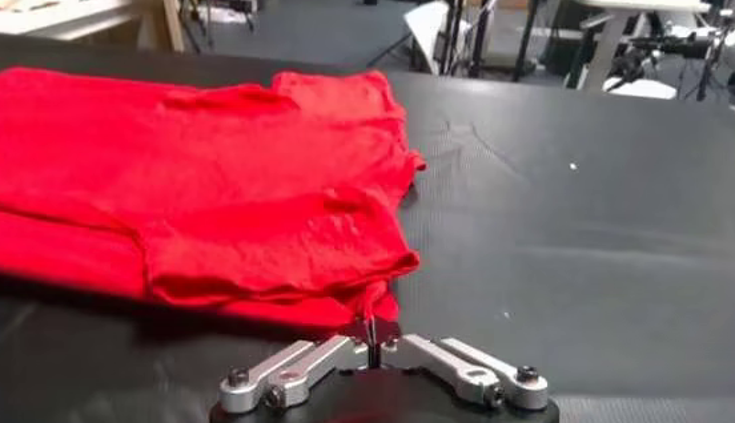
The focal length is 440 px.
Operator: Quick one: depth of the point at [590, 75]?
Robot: About 156.2cm.
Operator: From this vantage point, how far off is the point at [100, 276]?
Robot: About 24.3cm.
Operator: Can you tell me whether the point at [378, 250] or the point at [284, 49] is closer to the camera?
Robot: The point at [378, 250].
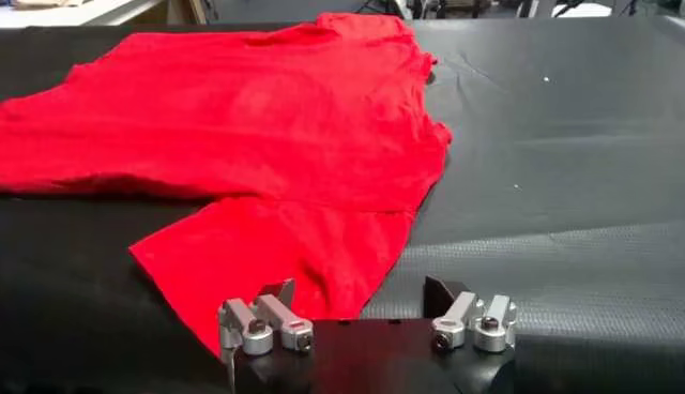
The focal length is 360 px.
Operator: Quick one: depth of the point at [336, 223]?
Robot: About 26.8cm.
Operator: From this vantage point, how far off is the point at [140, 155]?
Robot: About 33.0cm.
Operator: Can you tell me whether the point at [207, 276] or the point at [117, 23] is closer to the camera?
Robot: The point at [207, 276].
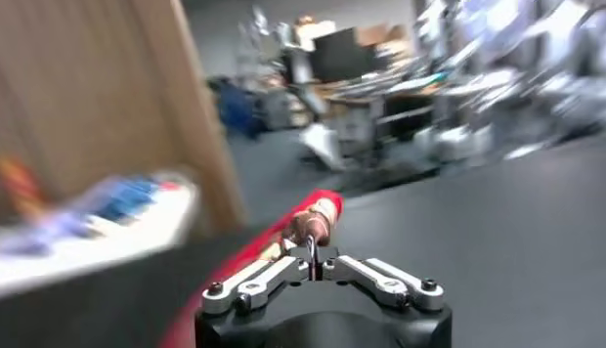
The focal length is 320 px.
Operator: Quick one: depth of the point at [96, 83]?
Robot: About 116.3cm.
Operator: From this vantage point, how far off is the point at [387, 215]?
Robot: About 56.5cm.
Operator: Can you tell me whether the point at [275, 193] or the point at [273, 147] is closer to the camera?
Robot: The point at [275, 193].
